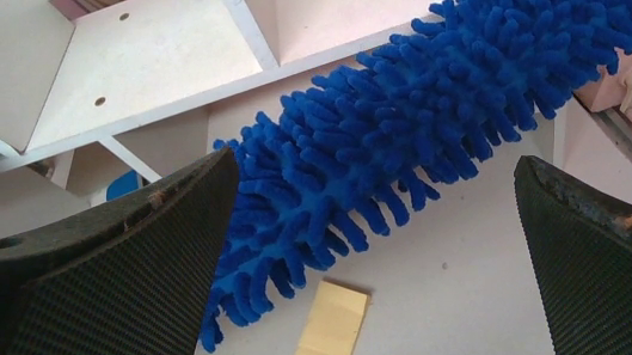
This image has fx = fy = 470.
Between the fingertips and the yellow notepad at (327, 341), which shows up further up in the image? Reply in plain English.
The fingertips are further up in the image.
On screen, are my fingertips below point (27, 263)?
No.
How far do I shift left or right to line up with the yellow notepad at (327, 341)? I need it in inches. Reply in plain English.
For the fingers to line up with the yellow notepad at (327, 341), the hand should shift 1.9 in left.
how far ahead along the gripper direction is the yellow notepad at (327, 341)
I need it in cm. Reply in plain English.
The approach-axis offset between the TCP and the yellow notepad at (327, 341) is 2.8 cm.
